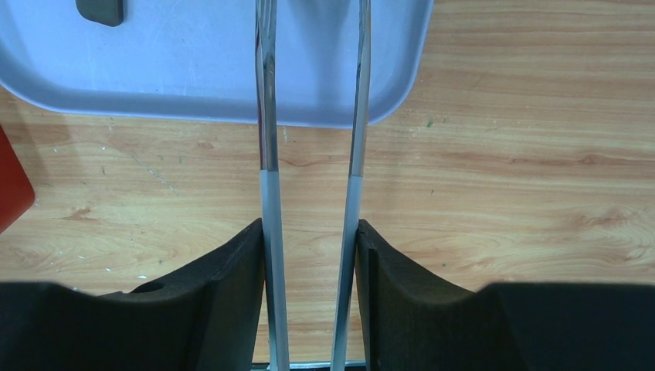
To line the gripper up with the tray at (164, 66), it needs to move 8.1 cm left.
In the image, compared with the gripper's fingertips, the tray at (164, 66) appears higher.
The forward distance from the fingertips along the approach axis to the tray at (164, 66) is 8.2 cm.
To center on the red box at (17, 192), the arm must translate left.
